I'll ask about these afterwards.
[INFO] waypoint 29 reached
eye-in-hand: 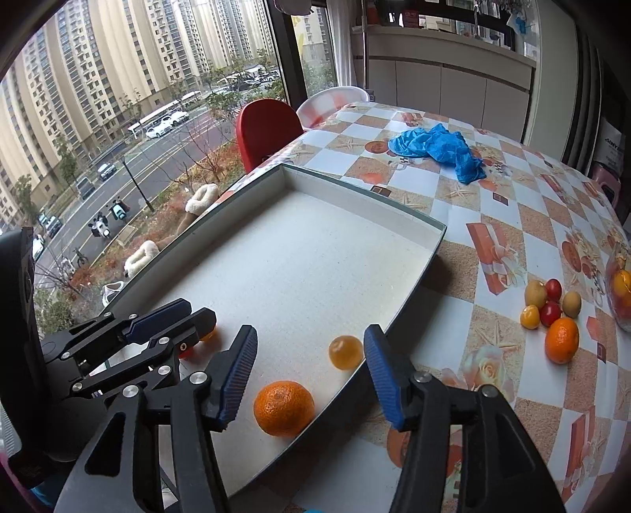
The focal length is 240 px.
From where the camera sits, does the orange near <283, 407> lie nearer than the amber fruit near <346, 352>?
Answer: Yes
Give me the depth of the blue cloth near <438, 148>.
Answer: Approximately 0.294 m.
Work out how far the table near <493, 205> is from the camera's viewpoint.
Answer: 0.239 m from the camera.
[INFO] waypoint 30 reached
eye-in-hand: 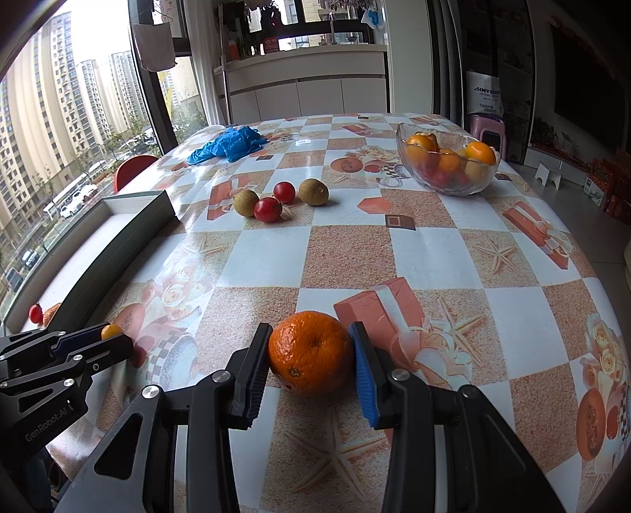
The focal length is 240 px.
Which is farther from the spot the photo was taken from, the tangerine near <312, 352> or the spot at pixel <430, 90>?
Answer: The more distant is the spot at pixel <430, 90>.
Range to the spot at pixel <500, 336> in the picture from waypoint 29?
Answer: Estimated at 0.150 m.
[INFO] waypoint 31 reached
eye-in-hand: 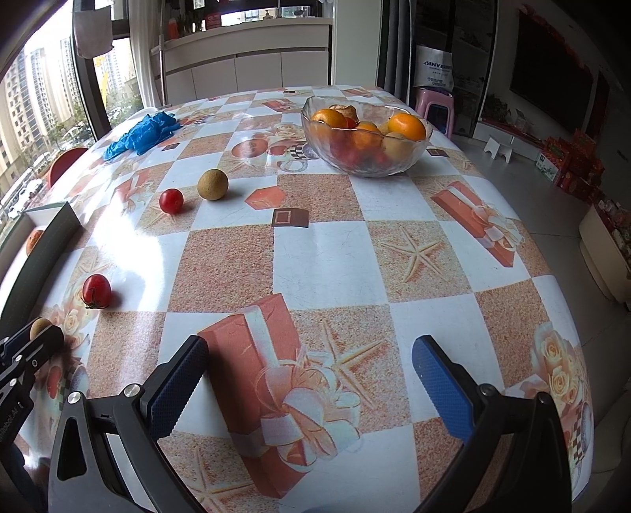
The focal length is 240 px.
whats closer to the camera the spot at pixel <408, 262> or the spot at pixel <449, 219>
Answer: the spot at pixel <408, 262>
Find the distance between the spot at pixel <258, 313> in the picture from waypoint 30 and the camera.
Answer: Maybe 0.146 m.
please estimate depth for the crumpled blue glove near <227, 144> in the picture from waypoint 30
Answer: Close to 0.356 m.
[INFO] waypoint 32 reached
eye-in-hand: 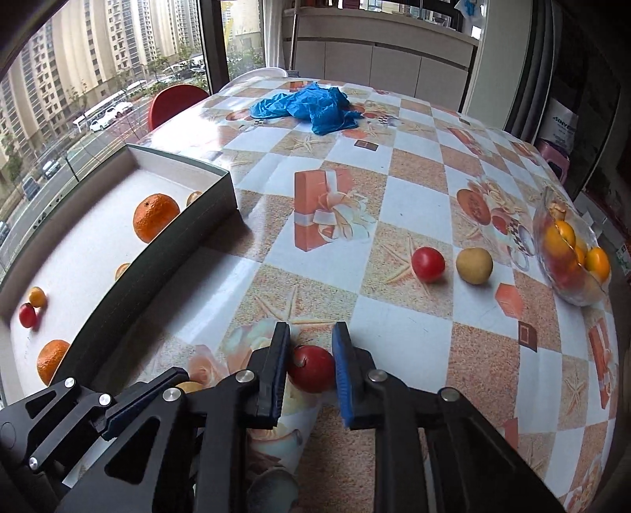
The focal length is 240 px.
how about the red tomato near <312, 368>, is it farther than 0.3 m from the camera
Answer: No
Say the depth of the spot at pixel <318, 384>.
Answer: That's 0.102 m.
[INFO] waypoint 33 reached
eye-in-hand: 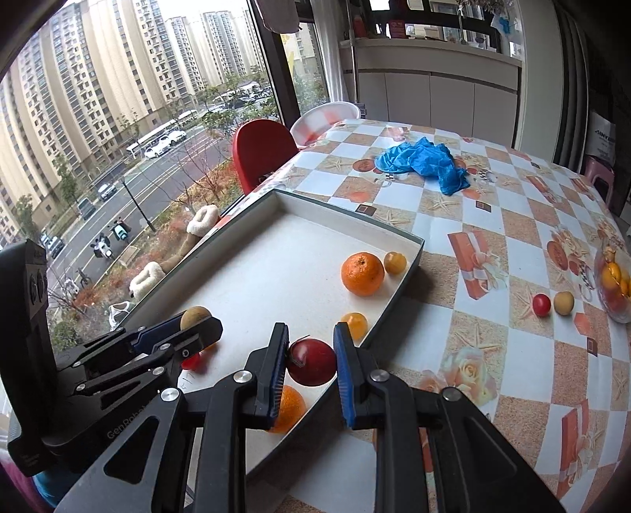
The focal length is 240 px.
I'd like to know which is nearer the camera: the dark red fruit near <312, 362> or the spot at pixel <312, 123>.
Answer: The dark red fruit near <312, 362>, by the look of it.
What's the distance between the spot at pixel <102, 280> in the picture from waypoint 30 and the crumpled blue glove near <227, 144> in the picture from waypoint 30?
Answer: My estimate is 0.296 m.
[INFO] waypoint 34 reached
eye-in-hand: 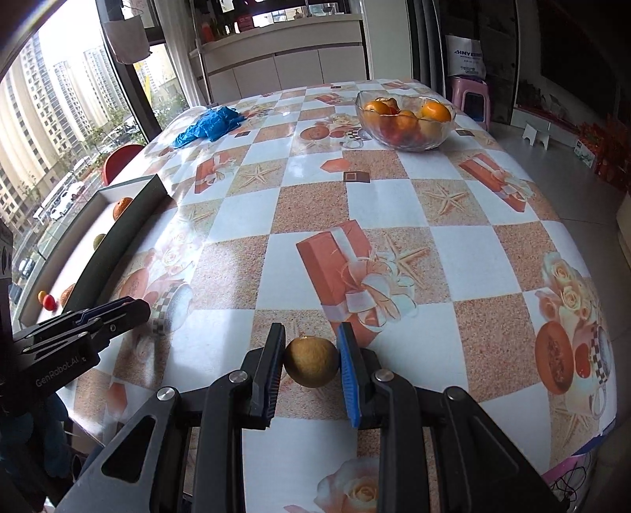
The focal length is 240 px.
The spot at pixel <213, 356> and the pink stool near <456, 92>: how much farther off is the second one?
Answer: Approximately 0.893 m.
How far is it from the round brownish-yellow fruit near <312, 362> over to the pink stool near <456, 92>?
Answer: About 1.787 m.
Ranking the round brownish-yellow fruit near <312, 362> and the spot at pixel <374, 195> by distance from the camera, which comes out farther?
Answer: The spot at pixel <374, 195>.
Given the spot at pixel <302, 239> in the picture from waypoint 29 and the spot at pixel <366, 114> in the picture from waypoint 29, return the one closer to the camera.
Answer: That's the spot at pixel <302, 239> in the picture from waypoint 29.
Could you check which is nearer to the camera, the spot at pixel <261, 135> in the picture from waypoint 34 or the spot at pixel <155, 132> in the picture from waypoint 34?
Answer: Should be the spot at pixel <261, 135> in the picture from waypoint 34.
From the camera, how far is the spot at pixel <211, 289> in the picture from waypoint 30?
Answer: That's 0.167 m.
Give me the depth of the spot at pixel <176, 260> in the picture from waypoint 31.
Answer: 0.146 m or so.
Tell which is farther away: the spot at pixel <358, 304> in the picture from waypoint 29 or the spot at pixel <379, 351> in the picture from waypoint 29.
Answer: Farther: the spot at pixel <358, 304> in the picture from waypoint 29
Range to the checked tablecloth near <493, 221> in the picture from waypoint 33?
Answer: The depth is 0.251 m.
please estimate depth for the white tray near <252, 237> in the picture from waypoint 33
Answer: It's 0.308 m away.
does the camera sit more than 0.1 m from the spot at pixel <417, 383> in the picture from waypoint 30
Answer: No
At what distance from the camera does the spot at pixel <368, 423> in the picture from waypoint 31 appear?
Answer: It's 0.091 m away.
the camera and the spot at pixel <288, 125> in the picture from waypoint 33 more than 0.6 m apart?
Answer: Yes
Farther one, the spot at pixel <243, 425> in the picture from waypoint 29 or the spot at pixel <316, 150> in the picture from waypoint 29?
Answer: The spot at pixel <316, 150> in the picture from waypoint 29 is further.
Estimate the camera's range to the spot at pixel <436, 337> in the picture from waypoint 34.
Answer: Roughly 0.124 m.
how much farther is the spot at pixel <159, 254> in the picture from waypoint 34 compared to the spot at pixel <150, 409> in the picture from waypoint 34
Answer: Looks like 0.152 m.
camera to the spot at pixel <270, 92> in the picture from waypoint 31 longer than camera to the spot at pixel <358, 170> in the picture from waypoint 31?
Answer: Yes
